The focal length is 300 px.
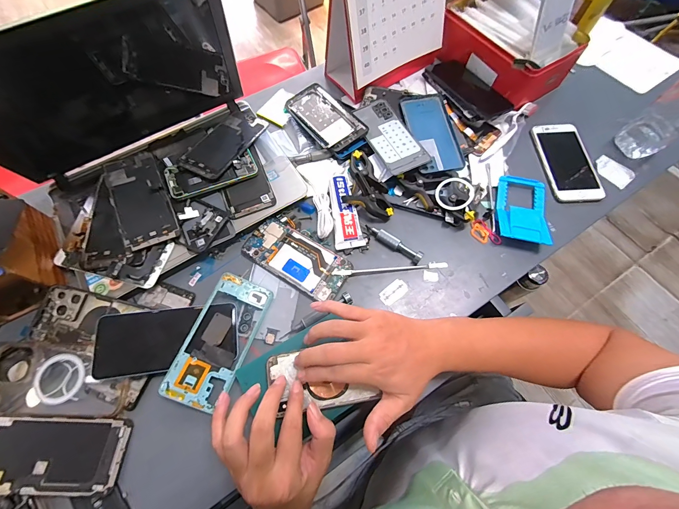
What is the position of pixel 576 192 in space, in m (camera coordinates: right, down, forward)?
(0.373, -0.098, 0.470)

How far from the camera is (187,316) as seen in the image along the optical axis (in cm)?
39.2

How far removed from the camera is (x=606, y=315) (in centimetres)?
111.3

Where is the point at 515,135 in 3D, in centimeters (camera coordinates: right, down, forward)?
(30.4, -20.6, 51.7)

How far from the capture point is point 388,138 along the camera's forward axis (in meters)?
0.50

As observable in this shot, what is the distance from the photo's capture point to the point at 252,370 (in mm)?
379

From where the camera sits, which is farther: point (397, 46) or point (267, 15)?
point (267, 15)

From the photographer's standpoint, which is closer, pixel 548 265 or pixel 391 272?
pixel 391 272

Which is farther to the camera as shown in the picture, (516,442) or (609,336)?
(609,336)

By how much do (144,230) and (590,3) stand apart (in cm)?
84.0

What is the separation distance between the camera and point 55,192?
466 mm

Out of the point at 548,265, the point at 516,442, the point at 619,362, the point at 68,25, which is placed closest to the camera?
the point at 516,442

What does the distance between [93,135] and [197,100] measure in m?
0.17

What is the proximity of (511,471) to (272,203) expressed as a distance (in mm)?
410

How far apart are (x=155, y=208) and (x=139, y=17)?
1.061 ft

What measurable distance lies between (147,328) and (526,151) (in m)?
0.67

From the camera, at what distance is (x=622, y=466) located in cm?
20.4

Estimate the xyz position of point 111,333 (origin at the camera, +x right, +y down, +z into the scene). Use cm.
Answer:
(-28.0, 9.8, 37.1)

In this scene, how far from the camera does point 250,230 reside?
0.46 meters

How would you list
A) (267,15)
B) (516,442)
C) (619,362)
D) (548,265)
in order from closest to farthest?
(516,442) → (619,362) → (548,265) → (267,15)

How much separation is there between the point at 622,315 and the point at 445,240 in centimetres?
113.9

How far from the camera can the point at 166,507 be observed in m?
0.33

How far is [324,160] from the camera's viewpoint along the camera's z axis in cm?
49.5
